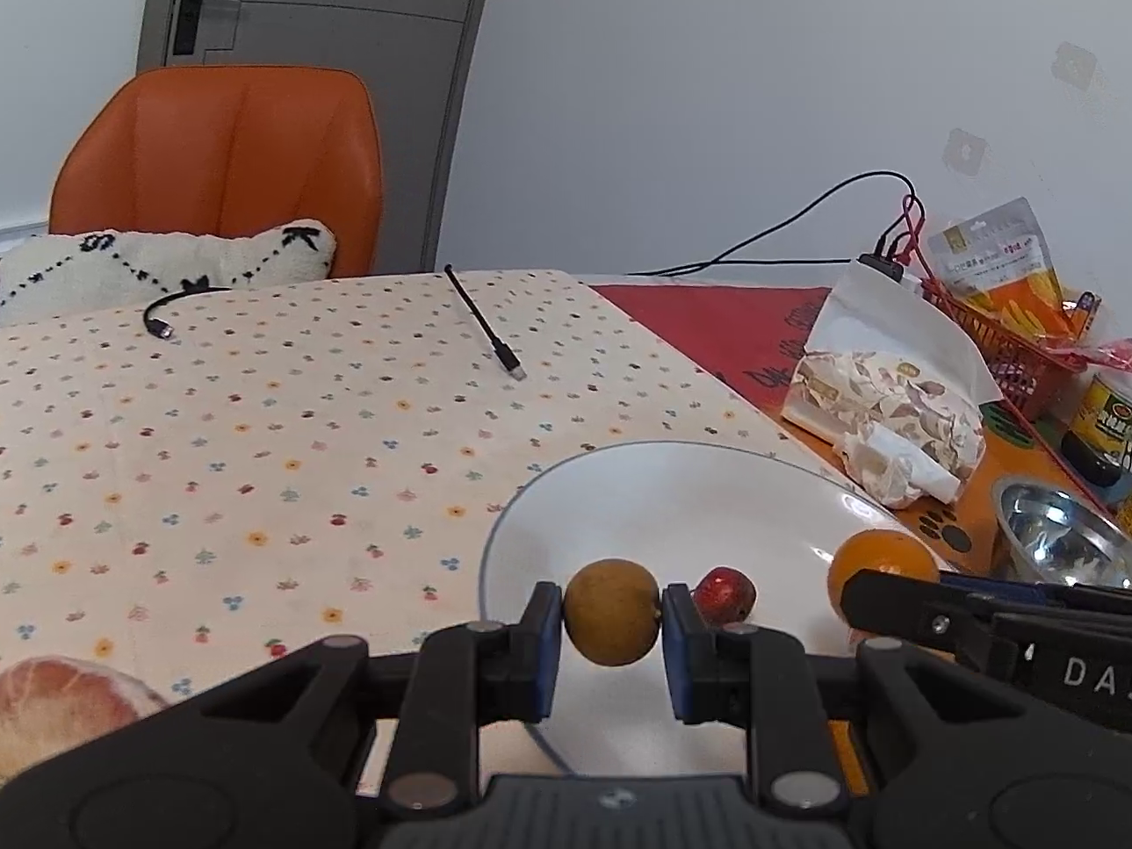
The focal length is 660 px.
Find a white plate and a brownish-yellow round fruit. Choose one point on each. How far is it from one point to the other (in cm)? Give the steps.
White plate: pixel (683, 509), depth ≈ 28.4 cm
Brownish-yellow round fruit: pixel (610, 600), depth ≈ 14.2 cm
Offset across the image ≈ 3.1 cm
Depth offset = 28.4 - 14.2 = 14.2 cm
Distance = sqrt(offset across the image^2 + depth offset^2) = sqrt(3.1^2 + 14.2^2) = 14.5 cm
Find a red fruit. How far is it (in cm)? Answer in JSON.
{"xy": [722, 596], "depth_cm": 23.4}
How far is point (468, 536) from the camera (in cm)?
26.7
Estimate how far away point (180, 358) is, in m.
0.321
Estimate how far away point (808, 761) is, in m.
0.065
